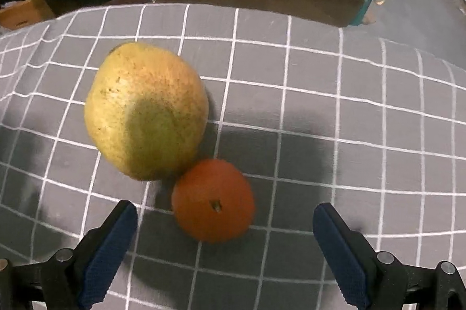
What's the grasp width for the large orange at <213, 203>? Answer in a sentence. My estimate is 4 centimeters.
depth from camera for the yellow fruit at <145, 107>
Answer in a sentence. It's roughly 11 centimeters from the lens.
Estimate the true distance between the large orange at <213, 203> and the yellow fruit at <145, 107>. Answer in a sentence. I get 5 centimeters.
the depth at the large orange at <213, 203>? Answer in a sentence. The large orange at <213, 203> sits about 11 centimeters away.
